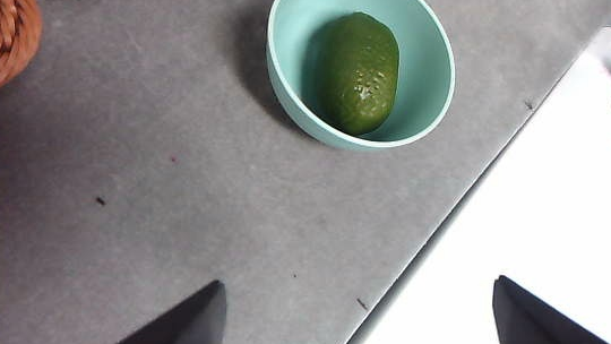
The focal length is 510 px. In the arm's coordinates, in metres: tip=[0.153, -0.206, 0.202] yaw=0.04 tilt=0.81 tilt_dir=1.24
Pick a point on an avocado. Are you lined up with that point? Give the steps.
Avocado: pixel (358, 71)
Going straight down, the gripper lands at: (243, 341)
Offset right in the picture ≈ 0.046 m
Offset up in the picture ≈ 0.149 m
Picture right, in the arm's axes = (cos(yaw), sin(yaw)) = (cos(0.04), sin(0.04)) = (0.999, 0.040)
Picture up, in the arm's axes = (-sin(yaw), cos(yaw)) = (-0.040, 0.999)
Move = offset right × picture right + offset up × picture up = 0.046 × (0.999, 0.040) + 0.149 × (-0.040, 0.999) = (0.040, 0.151) m
New position = tip + move = (0.153, -0.206) + (0.040, 0.151) = (0.193, -0.055) m
Distance to move = √(0.040² + 0.151²) = 0.156 m
Lined up (within 0.02 m)? 0.156 ≥ 0.02, so no
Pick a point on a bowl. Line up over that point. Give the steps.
Bowl: pixel (287, 33)
Going straight down, the gripper lands at: (243, 341)
Offset right in the picture ≈ 0.007 m
Offset up in the picture ≈ 0.184 m
Picture right, in the arm's axes = (cos(yaw), sin(yaw)) = (cos(0.04), sin(0.04)) = (0.999, 0.040)
Picture up, in the arm's axes = (-sin(yaw), cos(yaw)) = (-0.040, 0.999)
Move = offset right × picture right + offset up × picture up = 0.007 × (0.999, 0.040) + 0.184 × (-0.040, 0.999) = (0.000, 0.184) m
New position = tip + move = (0.153, -0.206) + (0.000, 0.184) = (0.153, -0.022) m
Distance to move = √(0.000² + 0.184²) = 0.184 m
Already lined up (within 0.02 m)? 0.184 ≥ 0.02, so no
